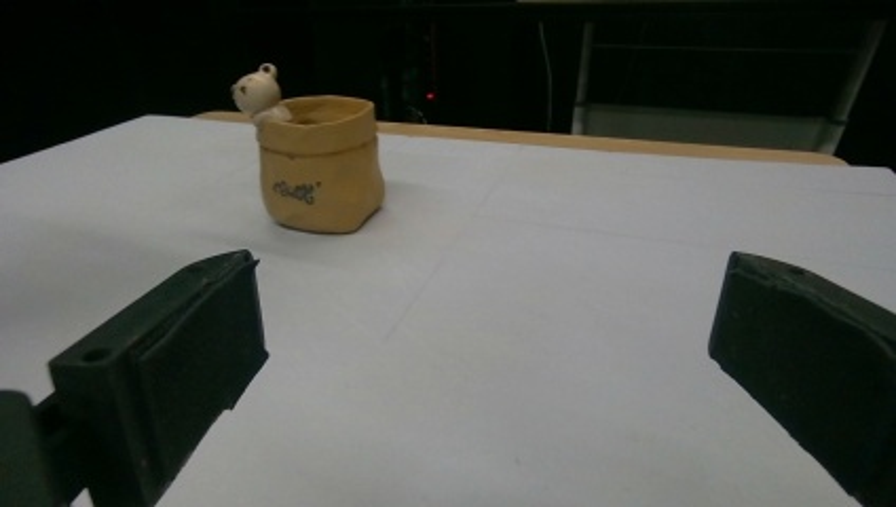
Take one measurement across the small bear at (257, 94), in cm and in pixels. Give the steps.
Real span: about 2.6 cm
Opposite edges: (251, 74), (265, 118)
Apparent span = sqrt((265 - 251)^2 + (118 - 74)^2) = 46 px
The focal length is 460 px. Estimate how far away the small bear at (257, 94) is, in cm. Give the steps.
Distance = focal length * real span / apparent span = 460 * 2.6 / 46 = 26.0 cm
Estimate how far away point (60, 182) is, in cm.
41.9
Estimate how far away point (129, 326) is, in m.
0.062
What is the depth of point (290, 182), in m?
0.295
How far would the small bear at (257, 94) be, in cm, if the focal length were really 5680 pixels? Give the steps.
Distance = focal length * real span / apparent span = 5680 * 2.6 / 46 = 321.0 cm
